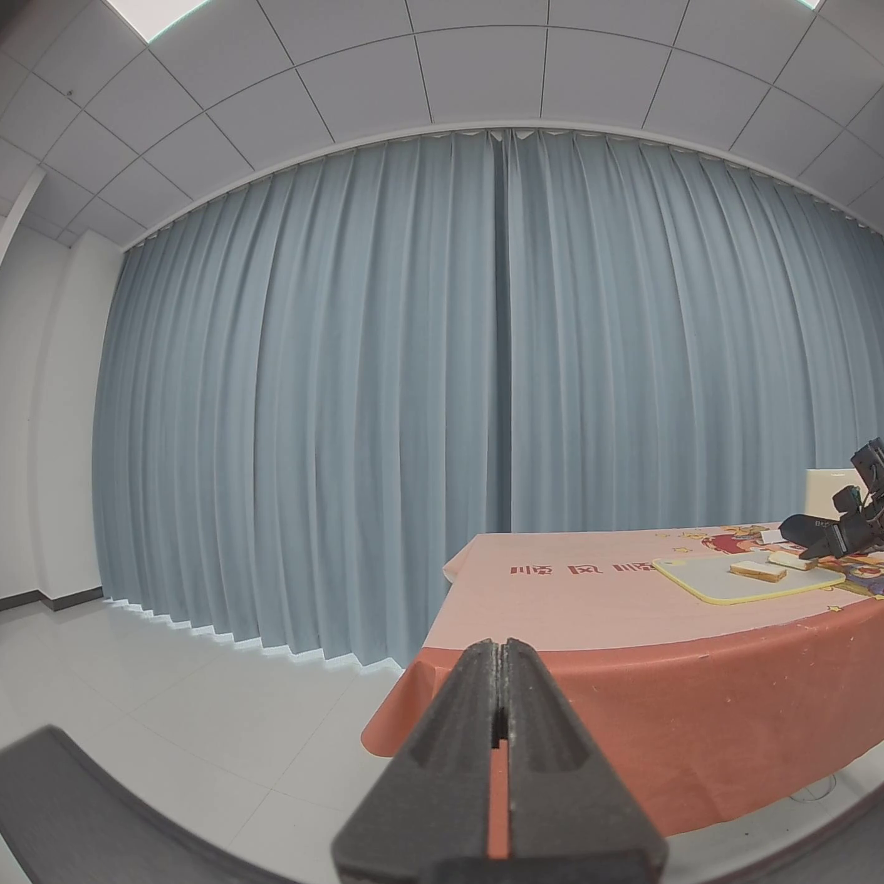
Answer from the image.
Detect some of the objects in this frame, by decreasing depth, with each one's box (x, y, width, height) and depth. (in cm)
yellow-edged cutting board: [653, 551, 192, 54]; 39.4 cm
bread slice: [729, 561, 58, 22]; 36.9 cm

